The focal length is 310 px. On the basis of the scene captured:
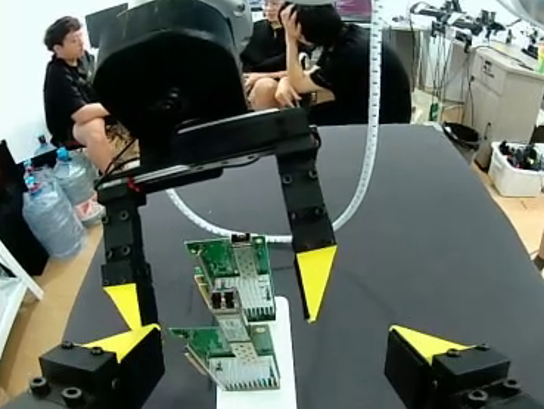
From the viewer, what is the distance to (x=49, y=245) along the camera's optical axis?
136.4 centimetres

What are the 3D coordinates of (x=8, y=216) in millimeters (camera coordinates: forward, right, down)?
(1180, -1370, 44)

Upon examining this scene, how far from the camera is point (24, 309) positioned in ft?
3.92

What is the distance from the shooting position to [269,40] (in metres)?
1.69

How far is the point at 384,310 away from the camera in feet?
1.09

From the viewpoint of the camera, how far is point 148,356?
0.09 m

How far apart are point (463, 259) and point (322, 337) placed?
0.23 meters

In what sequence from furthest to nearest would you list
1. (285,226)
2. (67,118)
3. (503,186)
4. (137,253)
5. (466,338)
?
(503,186)
(67,118)
(285,226)
(466,338)
(137,253)

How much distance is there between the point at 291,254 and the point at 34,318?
1527 millimetres

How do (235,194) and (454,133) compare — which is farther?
(454,133)

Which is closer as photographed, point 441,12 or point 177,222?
point 177,222

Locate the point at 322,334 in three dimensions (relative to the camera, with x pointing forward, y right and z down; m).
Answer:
(0.319, 0.056, 0.143)

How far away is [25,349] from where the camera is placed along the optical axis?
1.02m

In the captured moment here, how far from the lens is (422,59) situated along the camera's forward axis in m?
2.15

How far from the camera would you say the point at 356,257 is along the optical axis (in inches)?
15.56

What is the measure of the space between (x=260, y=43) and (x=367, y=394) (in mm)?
1857

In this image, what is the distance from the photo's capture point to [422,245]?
1.302ft

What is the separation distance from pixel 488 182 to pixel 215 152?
203.2cm

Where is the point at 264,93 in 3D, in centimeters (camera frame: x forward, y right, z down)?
(152.8, -3.8, -56.9)

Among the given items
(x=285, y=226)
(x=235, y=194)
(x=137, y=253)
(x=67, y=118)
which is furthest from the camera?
(x=67, y=118)

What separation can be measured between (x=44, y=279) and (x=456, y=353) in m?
1.86

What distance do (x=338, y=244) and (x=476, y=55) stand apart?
1.91 meters

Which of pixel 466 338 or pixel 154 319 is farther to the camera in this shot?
pixel 466 338
